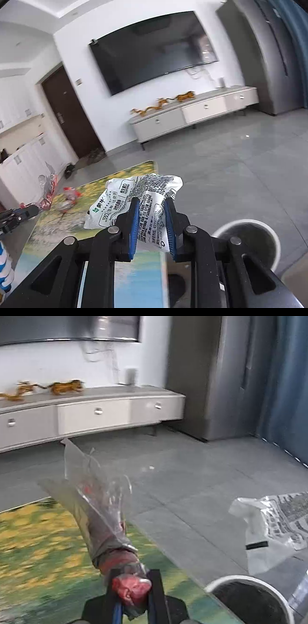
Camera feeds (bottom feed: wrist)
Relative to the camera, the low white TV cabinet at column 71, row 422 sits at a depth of 68.7 inches.
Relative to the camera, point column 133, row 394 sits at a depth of 78.1 inches.
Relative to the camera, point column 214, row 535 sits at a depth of 45.6 inches.
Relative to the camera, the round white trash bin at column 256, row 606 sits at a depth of 22.9 inches.
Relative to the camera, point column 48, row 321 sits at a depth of 60.4 inches.
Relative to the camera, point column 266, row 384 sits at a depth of 98.0 inches.
